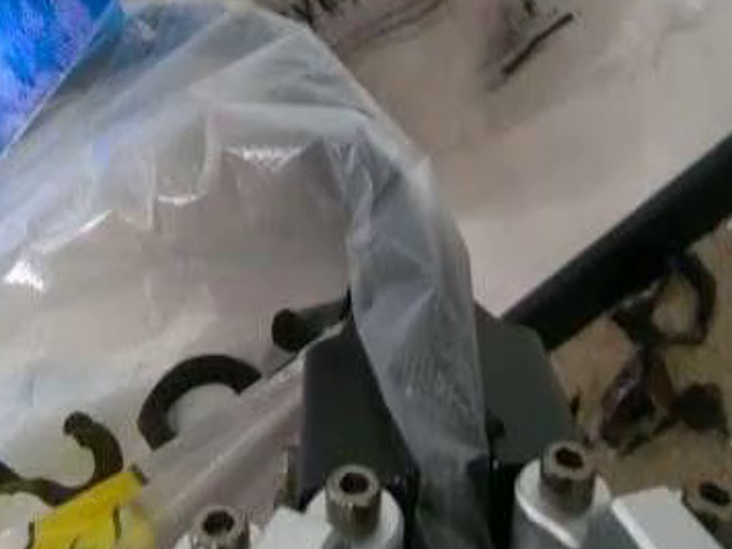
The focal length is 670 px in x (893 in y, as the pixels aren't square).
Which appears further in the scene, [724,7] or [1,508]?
[724,7]

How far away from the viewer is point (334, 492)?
86mm

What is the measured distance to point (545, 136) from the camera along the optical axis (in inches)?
17.17

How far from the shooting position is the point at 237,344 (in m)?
0.136

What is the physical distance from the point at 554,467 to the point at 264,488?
72 millimetres

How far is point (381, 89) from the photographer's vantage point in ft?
1.192

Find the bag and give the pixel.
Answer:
(416,373)

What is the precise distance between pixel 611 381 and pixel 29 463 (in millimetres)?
434

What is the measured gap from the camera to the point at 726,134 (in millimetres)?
450

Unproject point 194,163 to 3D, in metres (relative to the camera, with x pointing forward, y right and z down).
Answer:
(0.122, -0.032, -0.015)

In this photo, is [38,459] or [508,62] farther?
[508,62]

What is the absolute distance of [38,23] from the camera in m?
0.141

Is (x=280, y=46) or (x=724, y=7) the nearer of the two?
(x=280, y=46)

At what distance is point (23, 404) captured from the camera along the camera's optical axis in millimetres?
132

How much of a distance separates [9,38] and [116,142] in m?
0.037

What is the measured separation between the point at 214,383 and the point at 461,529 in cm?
6.4

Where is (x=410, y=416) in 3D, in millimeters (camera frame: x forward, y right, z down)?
(99, 6, 16)

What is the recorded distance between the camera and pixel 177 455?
140mm
